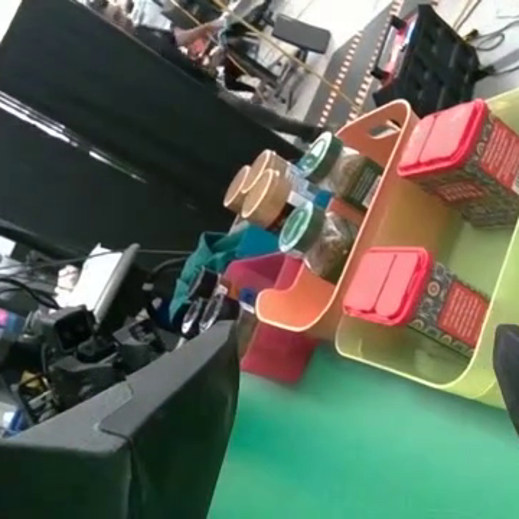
- fingertip distance (the red lid located at (392,274)): 17 cm
